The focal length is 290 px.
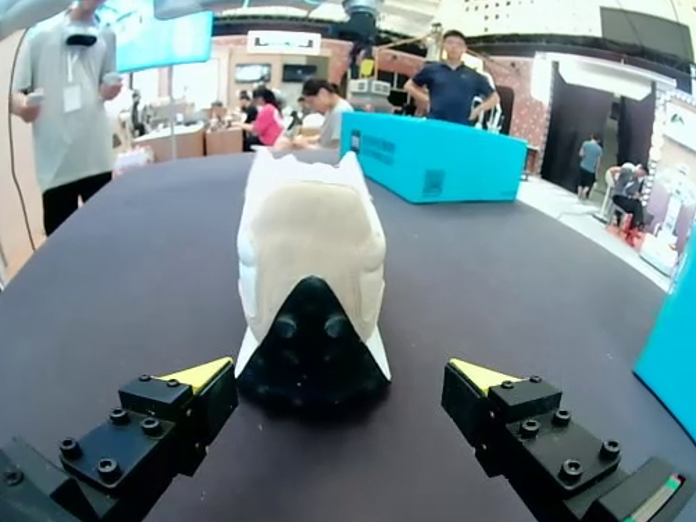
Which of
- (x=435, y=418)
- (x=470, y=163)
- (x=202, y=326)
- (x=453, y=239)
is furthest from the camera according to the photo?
(x=470, y=163)

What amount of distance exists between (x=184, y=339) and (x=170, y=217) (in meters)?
0.269

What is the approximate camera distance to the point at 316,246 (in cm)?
11.5

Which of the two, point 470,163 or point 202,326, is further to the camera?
point 470,163

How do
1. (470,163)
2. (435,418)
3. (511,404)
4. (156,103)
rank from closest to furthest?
(511,404), (435,418), (470,163), (156,103)

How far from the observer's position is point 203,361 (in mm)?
170

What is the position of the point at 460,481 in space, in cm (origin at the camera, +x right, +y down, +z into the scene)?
(5.9, 11.4, 11.2)

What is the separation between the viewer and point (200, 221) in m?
0.367

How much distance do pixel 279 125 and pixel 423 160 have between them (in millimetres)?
3001

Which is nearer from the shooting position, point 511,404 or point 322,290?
point 511,404

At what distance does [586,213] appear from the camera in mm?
3688

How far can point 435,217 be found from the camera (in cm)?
43.4

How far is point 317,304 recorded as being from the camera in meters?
0.113

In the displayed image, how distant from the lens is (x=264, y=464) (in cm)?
11.7

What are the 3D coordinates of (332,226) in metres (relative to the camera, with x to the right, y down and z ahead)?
(-0.006, -0.013, 0.114)

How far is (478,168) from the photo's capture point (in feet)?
1.627

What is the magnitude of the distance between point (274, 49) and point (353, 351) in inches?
269.33

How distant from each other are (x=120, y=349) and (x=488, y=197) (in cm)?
62.6

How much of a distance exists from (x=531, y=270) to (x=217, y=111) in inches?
179.23

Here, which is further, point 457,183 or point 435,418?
point 457,183

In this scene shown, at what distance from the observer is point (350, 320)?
4.97 inches

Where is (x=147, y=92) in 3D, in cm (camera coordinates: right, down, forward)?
(-315.6, -267.7, 325.4)

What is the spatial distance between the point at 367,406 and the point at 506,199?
0.576 meters
